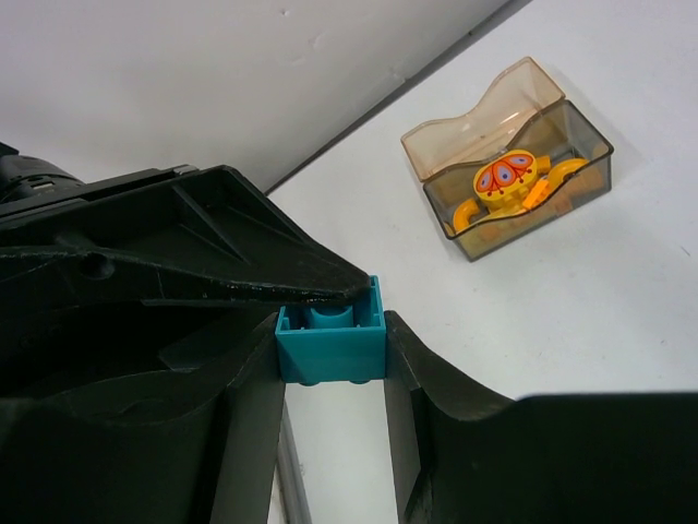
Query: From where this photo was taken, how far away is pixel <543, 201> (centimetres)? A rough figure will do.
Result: Pixel <543, 201> sits about 40 cm away.
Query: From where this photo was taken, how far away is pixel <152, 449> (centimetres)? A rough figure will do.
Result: Pixel <152, 449> sits about 5 cm away.
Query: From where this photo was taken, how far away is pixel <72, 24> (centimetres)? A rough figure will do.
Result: Pixel <72, 24> sits about 51 cm away.
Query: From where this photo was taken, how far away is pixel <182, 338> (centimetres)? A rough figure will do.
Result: Pixel <182, 338> sits about 16 cm away.
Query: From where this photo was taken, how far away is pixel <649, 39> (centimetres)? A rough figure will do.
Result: Pixel <649, 39> sits about 46 cm away.
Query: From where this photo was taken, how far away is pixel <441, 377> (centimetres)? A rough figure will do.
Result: Pixel <441, 377> sits about 9 cm away.
